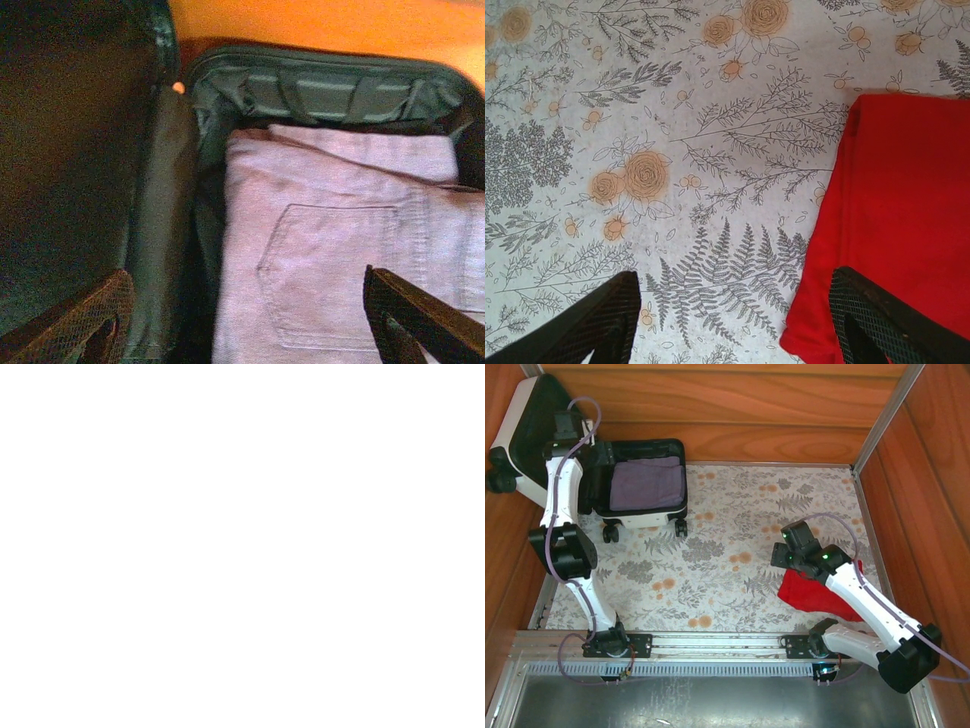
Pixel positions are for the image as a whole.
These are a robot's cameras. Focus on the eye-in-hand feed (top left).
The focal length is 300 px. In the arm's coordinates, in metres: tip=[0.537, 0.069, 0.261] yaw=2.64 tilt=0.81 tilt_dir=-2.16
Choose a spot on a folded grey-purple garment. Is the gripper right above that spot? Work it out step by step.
Folded grey-purple garment: pixel (341, 250)
Spot straight below the gripper: (230, 285)
Gap right in the picture ≈ 0.101 m
Gap up in the picture ≈ 0.030 m
Picture right, in the arm's axes = (cos(yaw), sin(yaw)) = (cos(2.64), sin(2.64)) = (-0.877, 0.481)
Picture up, in the arm's axes = (-sin(yaw), cos(yaw)) = (-0.481, -0.877)
Move = gap right * picture right + gap up * picture up = 0.101 * (-0.877, 0.481) + 0.030 * (-0.481, -0.877) = (-0.103, 0.022) m
Goal = tip + move = (0.537, 0.069) + (-0.103, 0.022) = (0.434, 0.091) m
Length of the move = sqrt((-0.103)^2 + 0.022^2) = 0.105 m
Lined up (within 0.02 m)? 0.105 >= 0.02, so no
